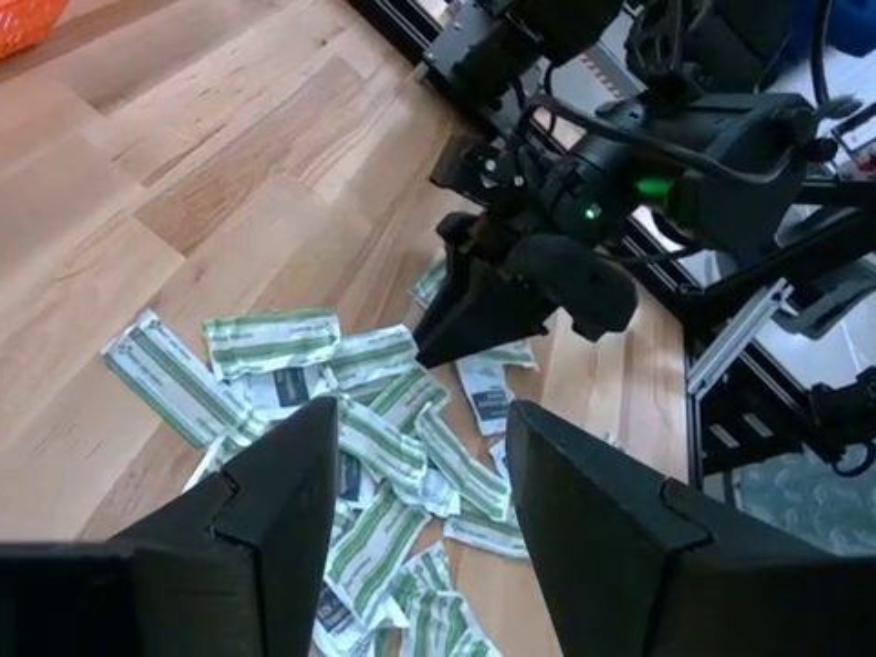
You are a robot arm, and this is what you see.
range to the white-and-green bandage packet at (x=484, y=490): 38.2 centimeters.
the white-and-green strip at (x=375, y=356) - width: 3.2 centimeters.
sensor-to-small white packet at (x=256, y=344) distance: 33.5 centimeters.
lens-to-white-and-green strip at (x=375, y=356) distance: 38.0 centimeters.
line length the white-and-green bandage packet at (x=484, y=490) to the white-and-green strip at (x=375, y=356): 11.1 centimeters.
